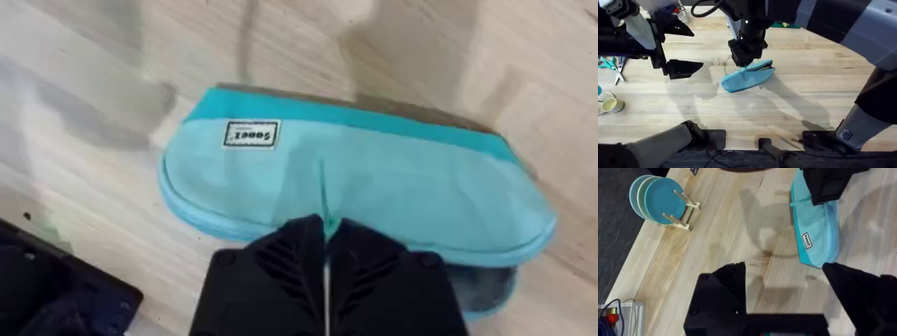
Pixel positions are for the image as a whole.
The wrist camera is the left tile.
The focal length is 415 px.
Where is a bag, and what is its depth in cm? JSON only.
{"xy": [411, 194], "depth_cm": 22.1}
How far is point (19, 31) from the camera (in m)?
0.28
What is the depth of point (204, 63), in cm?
27.7
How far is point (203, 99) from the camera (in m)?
0.27
